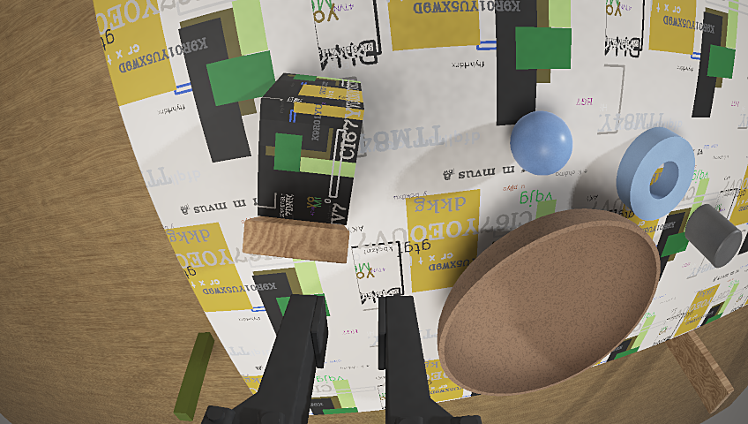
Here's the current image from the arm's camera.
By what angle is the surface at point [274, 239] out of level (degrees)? 30
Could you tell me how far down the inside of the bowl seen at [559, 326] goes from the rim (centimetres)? 4.7
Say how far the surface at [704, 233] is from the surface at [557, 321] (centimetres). 16.2
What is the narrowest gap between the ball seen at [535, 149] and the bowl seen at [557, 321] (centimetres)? 2.5
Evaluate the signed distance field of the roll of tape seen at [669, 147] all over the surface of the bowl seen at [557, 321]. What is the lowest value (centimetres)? 1.7
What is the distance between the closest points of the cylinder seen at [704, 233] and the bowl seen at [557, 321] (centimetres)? 8.1
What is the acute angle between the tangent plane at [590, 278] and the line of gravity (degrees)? 63
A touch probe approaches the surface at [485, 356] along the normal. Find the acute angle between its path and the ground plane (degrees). 46
